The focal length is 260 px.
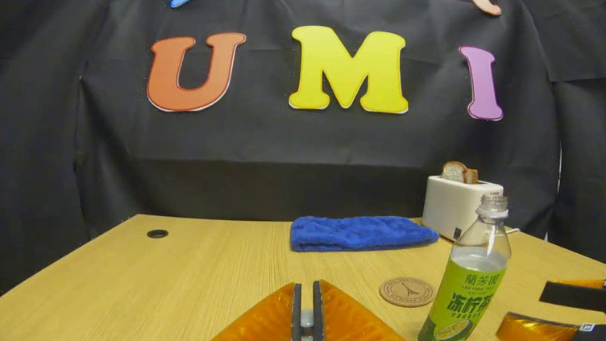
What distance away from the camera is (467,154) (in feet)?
2.231

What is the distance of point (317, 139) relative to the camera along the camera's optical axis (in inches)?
26.11

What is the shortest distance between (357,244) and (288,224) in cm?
21.8

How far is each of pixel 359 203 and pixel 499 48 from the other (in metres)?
0.882

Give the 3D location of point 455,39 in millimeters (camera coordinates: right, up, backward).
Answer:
(521, 517, -663)

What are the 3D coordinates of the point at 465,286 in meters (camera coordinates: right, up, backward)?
(0.131, -0.105, -0.158)

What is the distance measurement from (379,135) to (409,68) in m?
0.265

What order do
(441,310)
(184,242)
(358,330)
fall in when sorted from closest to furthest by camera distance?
(358,330) < (441,310) < (184,242)

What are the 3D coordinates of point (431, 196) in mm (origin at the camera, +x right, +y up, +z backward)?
(331, -74, -603)

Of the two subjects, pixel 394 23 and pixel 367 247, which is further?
pixel 394 23

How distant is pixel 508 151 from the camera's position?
681mm

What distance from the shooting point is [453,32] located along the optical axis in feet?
2.174

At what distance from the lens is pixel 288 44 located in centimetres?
66.6

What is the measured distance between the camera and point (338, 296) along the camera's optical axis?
13.2 cm

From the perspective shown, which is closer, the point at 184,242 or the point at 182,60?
the point at 184,242

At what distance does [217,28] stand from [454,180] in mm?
838

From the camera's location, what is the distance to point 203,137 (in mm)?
648

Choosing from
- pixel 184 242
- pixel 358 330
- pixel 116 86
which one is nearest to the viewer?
pixel 358 330

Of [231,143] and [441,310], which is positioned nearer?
[441,310]

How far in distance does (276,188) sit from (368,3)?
0.740m

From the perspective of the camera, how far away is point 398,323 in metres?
0.257

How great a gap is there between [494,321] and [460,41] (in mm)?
907

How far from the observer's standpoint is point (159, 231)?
53.0cm
